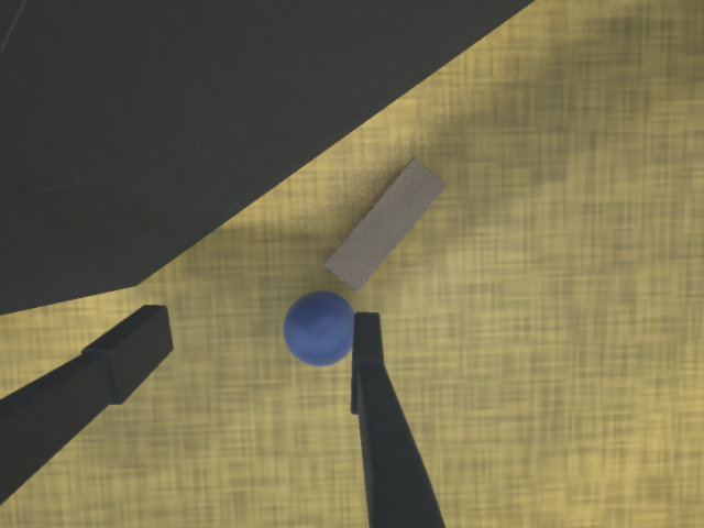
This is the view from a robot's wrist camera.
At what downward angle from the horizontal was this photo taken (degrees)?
86
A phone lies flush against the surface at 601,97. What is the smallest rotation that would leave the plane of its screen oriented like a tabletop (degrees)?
0
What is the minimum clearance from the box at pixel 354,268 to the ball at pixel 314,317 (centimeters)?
0.7
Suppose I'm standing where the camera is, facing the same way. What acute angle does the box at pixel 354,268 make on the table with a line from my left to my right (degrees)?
50
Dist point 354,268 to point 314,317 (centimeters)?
3.6
